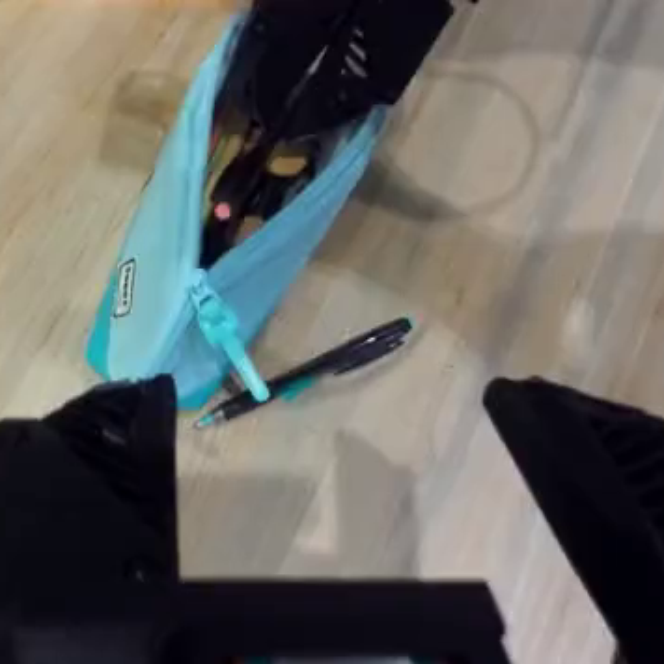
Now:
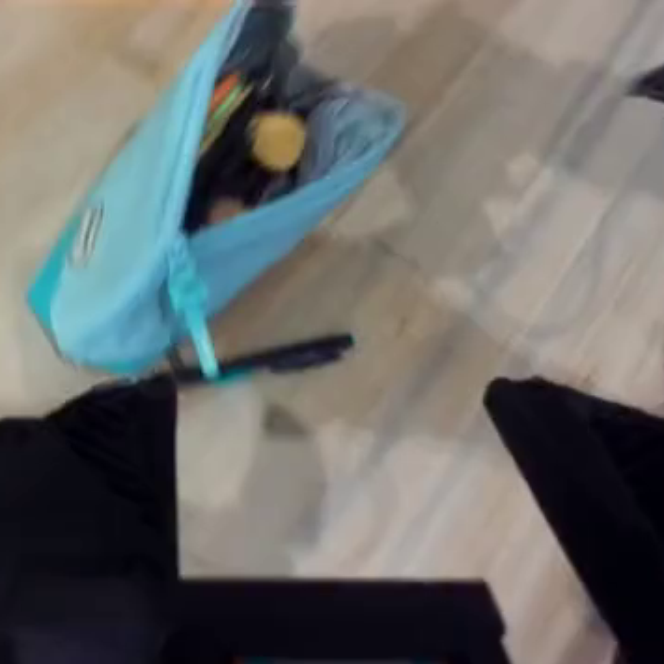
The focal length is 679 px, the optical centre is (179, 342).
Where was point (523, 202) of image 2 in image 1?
[563, 143]
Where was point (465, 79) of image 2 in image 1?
[472, 37]
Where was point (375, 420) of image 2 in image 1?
[451, 407]
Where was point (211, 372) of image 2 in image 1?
[260, 392]
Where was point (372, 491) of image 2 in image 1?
[464, 472]
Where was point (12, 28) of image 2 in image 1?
[24, 116]
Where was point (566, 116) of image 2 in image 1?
[591, 43]
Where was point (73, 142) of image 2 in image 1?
[99, 203]
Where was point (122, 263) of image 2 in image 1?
[155, 308]
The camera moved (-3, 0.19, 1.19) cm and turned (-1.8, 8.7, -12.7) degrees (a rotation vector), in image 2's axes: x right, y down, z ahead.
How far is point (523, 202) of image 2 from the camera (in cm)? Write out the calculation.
Same point in image 1: (563, 143)
Lens distortion: small
Without the rotation = (563, 143) rotated by (1.8, -8.7, 12.7) degrees = (473, 208)
Shift in x = 473 - 523 = -50 px
Pixels from centre = 473 - 179 = 294 px
Depth = (focal length · move right - pixels from centre · move ahead) / shift = (679 · (-3) - 294 · 1.19) / (-50) = (-2037 - 349.86) / (-50) = -2386.86 / (-50) = 47.7 cm
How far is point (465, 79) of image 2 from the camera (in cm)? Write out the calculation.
Same point in image 1: (472, 37)
Lens distortion: small
Without the rotation = (472, 37) rotated by (1.8, -8.7, 12.7) degrees = (418, 88)
Shift in x = 418 - 465 = -47 px
Pixels from centre = 418 - 179 = 239 px
Depth = (focal length · move right - pixels from centre · move ahead) / shift = (679 · (-3) - 239 · 1.19) / (-47) = (-2037 - 284.41) / (-47) = -2321.41 / (-47) = 49.4 cm
